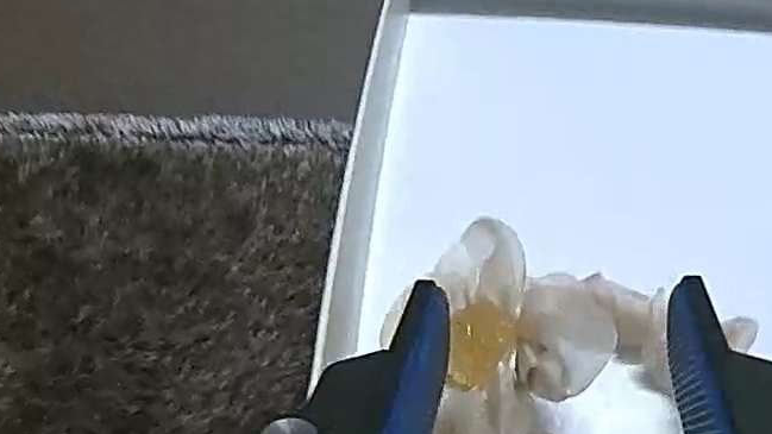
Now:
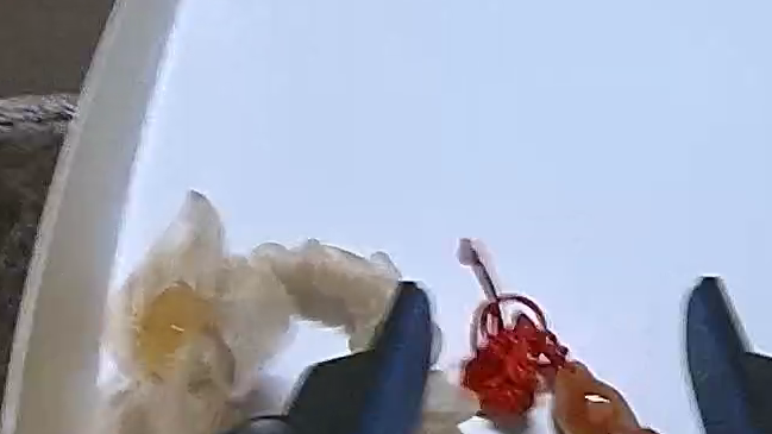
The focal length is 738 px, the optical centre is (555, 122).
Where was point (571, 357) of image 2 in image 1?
out of view
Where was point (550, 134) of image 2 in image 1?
[747, 191]
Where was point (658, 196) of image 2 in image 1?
out of view
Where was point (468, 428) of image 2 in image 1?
hidden
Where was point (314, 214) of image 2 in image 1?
[554, 246]
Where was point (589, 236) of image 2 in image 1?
out of view
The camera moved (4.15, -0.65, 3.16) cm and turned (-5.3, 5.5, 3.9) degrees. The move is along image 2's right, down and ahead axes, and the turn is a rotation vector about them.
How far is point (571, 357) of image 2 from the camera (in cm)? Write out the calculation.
Same point in image 1: out of view, so can't triangulate
Estimated depth ≈ 15.8 cm
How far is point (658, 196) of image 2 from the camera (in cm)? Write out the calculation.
Same point in image 1: out of view, so can't triangulate
Estimated depth ≈ 19.5 cm
